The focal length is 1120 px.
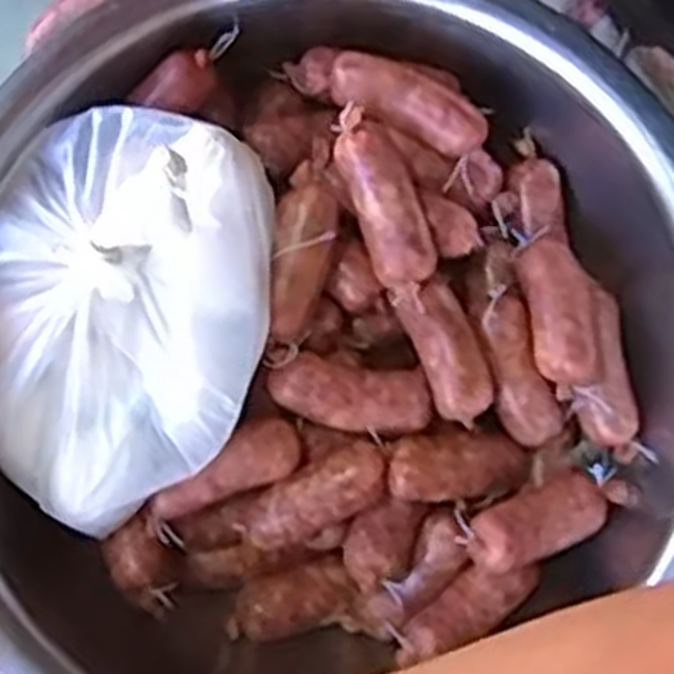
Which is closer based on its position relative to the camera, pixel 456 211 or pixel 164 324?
pixel 164 324

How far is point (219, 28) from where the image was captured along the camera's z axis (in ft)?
1.788

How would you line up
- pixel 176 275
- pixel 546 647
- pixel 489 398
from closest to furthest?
pixel 546 647
pixel 176 275
pixel 489 398

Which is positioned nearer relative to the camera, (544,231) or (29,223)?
(29,223)

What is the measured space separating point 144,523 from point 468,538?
0.154 metres

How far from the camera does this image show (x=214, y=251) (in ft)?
1.616

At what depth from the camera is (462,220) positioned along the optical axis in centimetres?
55.6

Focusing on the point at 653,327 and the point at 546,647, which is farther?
the point at 653,327

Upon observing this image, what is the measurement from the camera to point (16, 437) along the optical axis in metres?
0.527

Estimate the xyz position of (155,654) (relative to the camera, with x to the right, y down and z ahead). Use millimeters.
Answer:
(-107, 186, 668)

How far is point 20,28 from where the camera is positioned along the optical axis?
2.157 ft

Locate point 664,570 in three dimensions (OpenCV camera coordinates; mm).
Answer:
(139, 99, 497)

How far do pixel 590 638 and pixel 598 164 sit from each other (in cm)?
35.4

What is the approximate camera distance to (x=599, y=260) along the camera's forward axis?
590mm

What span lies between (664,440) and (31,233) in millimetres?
322

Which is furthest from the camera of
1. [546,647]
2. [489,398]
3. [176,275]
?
[489,398]

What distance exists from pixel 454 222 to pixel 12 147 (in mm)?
217

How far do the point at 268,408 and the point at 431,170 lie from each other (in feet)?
0.476

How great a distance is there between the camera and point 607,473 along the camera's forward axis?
1.833 ft

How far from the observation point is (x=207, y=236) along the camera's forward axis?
0.491 m

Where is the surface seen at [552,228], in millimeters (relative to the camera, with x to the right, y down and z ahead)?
(110, -56, 578)

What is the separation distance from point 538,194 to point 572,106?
2.04 inches

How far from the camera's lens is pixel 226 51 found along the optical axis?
1.817ft
